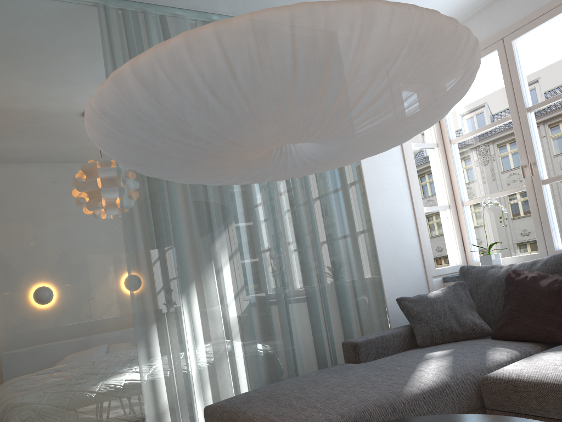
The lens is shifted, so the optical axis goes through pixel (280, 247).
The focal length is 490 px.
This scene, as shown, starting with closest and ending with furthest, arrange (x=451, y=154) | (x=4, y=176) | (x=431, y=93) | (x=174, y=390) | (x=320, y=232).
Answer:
(x=431, y=93), (x=4, y=176), (x=174, y=390), (x=320, y=232), (x=451, y=154)

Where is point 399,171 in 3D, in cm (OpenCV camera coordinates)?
(93, -59, 381)

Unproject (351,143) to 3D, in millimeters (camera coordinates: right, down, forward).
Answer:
(266, -392, 1833)

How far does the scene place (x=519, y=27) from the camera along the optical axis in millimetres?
3444

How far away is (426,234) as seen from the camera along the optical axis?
3852 mm

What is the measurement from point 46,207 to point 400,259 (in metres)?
2.44

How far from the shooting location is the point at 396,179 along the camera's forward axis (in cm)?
379

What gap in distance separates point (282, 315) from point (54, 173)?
156 centimetres

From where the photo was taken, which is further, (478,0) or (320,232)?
(478,0)

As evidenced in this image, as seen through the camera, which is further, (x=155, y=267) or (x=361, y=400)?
(x=155, y=267)

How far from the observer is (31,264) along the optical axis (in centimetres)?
244

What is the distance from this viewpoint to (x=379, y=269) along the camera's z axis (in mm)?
3572

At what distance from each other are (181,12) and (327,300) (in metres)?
2.08

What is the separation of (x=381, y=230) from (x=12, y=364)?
2512 millimetres

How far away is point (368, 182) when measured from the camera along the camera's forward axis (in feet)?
11.9

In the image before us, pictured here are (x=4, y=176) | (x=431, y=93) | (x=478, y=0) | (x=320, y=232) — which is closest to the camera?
(x=431, y=93)

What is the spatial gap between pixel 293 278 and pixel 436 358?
1.03 m

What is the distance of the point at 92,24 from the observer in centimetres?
277

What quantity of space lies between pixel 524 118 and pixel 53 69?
3105mm

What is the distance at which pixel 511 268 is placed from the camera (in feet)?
10.0

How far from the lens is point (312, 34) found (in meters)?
1.21

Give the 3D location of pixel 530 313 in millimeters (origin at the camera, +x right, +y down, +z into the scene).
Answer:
(1373, 362, 2665)
